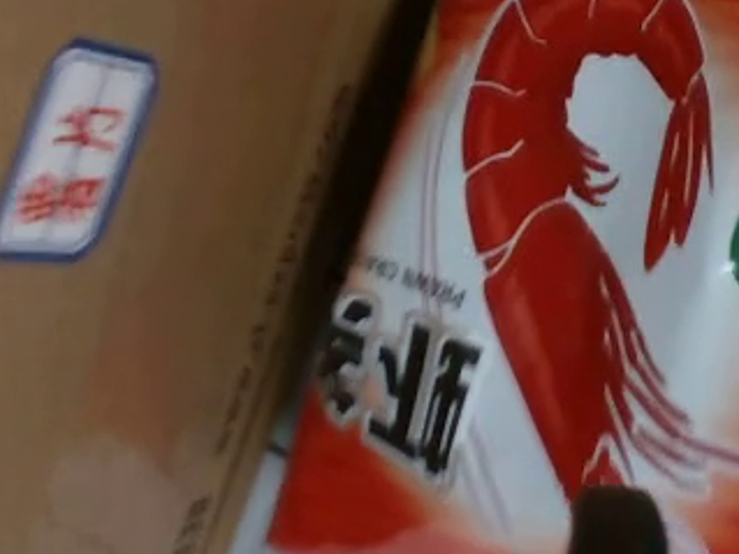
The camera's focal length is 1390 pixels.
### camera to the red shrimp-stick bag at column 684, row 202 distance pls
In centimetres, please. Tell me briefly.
Around 22.9 cm.

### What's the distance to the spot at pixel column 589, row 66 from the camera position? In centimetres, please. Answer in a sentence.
The spot at pixel column 589, row 66 sits about 24.3 cm away.

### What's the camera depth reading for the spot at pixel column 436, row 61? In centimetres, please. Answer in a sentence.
The camera is 26.6 cm from the spot at pixel column 436, row 61.

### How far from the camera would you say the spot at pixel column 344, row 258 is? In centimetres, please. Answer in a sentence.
The camera is 34.8 cm from the spot at pixel column 344, row 258.

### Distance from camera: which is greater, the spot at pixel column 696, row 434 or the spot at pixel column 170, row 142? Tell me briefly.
The spot at pixel column 170, row 142, I'd say.

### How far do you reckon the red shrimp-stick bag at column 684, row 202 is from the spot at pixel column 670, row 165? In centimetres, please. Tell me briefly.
Around 0.7 cm, point to point.

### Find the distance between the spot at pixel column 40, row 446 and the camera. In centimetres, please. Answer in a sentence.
Its depth is about 27.0 cm.

